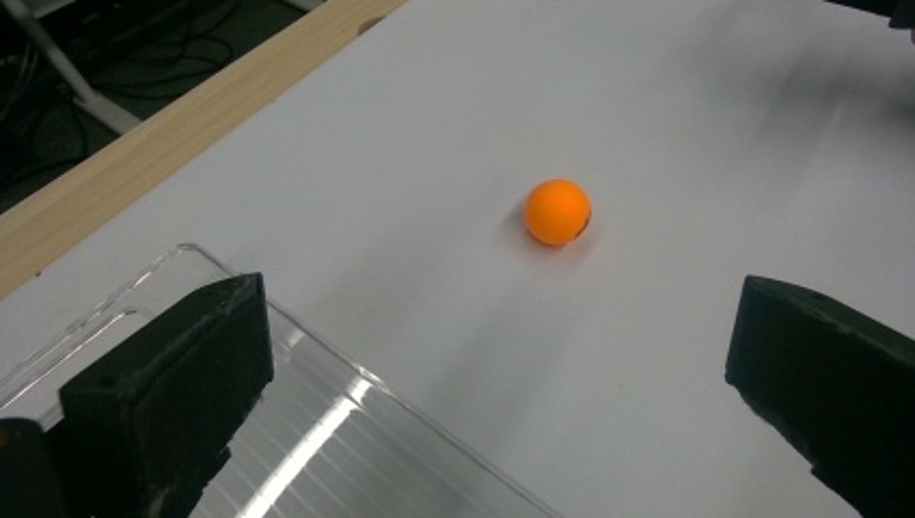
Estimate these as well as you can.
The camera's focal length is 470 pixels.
Is the orange ball more than 0.072 meters in width? Write 1 for yes and 0 for no.

0

What is the depth value of the orange ball? Answer in a sentence.

I'd estimate 0.277 meters.

